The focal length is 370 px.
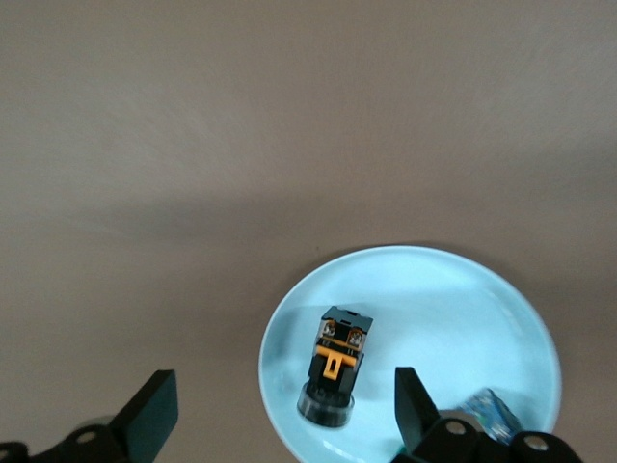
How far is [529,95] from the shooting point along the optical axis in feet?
0.676

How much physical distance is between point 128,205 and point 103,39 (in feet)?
0.365

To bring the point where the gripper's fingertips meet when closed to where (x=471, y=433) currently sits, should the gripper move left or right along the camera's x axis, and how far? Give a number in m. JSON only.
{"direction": "right", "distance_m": 0.054}

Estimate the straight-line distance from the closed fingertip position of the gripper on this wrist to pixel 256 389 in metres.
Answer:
0.134

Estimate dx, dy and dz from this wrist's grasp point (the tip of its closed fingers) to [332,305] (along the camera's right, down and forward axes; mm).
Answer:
(24, -15, 91)

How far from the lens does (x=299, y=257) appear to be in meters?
0.252

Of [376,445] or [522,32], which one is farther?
[376,445]

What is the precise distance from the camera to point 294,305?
0.255m

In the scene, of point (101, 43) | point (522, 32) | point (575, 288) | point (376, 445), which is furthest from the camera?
point (376, 445)

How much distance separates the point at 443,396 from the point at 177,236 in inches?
8.54

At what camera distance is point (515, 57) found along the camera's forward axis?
8.00 inches

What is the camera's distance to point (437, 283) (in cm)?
23.8

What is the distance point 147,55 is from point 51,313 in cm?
21.9

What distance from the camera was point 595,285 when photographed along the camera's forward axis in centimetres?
22.1

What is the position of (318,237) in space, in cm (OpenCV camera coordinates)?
(0.5, 0.1, 24.7)

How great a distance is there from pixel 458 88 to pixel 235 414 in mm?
277

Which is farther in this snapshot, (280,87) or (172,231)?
(172,231)

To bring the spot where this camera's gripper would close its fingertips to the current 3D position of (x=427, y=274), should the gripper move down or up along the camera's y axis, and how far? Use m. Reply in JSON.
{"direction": "up", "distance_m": 0.038}

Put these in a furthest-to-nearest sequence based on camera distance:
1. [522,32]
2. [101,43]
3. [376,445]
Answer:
[376,445], [101,43], [522,32]

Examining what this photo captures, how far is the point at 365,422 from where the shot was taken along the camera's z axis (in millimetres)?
271

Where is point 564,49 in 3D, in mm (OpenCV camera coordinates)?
(135, -99, 198)

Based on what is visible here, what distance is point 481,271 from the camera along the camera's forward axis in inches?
8.74

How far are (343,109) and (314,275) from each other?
105 mm

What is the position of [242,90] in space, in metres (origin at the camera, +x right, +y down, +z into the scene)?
(-0.043, -0.092, 0.235)

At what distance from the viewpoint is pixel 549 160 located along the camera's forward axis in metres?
0.211

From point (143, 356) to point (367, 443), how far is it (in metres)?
0.186
